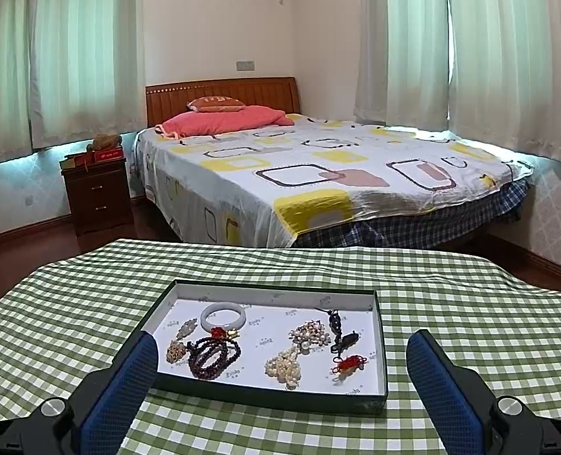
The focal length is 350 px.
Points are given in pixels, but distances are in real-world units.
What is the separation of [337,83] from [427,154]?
144.5 cm

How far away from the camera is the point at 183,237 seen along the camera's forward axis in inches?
61.41

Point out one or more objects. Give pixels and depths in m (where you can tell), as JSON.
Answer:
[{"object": "smooth pale bangle", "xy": [221, 314]}, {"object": "shallow dark-rimmed tray", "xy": [276, 396], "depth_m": 0.346}]

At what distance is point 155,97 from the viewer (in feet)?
8.06

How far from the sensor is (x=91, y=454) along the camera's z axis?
6.1cm

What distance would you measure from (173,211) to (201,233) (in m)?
0.41

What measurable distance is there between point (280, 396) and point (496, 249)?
1.79 meters

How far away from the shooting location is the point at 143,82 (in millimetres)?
2312

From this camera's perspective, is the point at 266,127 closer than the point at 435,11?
No

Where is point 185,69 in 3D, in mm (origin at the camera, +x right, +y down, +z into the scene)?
(-777, -1303, 2574)

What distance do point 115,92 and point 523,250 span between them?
287.8 cm

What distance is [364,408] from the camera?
0.34 metres

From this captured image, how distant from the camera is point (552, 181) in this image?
134.7cm

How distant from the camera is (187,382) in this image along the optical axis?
0.36 meters

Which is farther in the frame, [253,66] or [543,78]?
[253,66]

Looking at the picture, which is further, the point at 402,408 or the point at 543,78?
the point at 543,78

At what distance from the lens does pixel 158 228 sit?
221.9 cm

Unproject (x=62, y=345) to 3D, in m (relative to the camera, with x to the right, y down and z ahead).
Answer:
(-0.343, 0.181, 0.447)
